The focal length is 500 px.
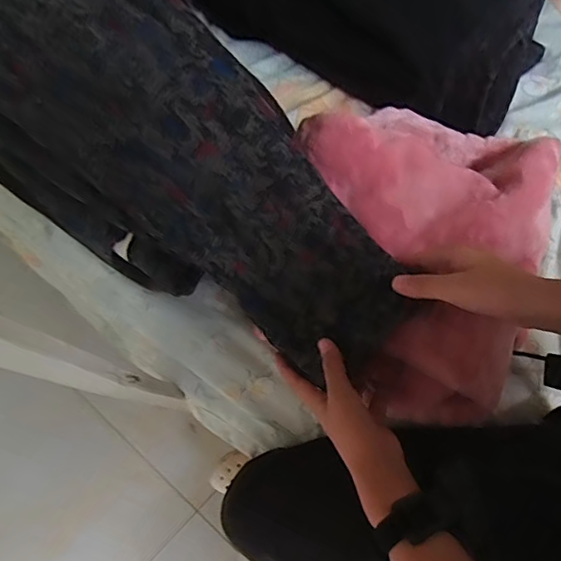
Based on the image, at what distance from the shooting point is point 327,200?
0.468 m

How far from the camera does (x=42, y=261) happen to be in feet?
2.469

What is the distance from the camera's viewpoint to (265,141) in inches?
19.09

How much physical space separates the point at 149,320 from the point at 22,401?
865 millimetres

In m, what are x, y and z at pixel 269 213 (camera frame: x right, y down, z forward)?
(-0.003, -0.053, 0.472)

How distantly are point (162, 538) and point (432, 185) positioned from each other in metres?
1.019

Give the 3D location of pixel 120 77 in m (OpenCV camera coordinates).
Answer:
(-0.124, -0.160, 0.510)

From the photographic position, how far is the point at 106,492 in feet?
4.006

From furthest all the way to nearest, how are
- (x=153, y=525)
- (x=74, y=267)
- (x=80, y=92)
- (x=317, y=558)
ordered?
(x=153, y=525), (x=74, y=267), (x=80, y=92), (x=317, y=558)

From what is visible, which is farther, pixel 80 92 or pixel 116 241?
pixel 116 241

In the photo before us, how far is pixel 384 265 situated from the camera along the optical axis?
44.6 centimetres

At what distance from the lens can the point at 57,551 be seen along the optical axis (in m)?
1.190

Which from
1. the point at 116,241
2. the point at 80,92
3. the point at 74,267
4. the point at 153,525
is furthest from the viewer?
the point at 153,525

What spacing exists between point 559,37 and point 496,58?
0.431ft

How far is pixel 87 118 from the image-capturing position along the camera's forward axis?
50.4cm

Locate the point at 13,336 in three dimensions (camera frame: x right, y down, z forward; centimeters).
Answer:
(-63.3, 16.2, 140.6)

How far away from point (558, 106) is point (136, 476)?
1.135 metres

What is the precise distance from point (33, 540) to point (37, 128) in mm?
1066

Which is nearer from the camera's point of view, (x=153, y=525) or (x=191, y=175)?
(x=191, y=175)

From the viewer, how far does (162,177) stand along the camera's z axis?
0.489 meters

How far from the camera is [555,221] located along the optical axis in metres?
0.573

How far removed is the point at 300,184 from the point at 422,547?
32.0 centimetres

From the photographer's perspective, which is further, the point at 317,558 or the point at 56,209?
the point at 56,209
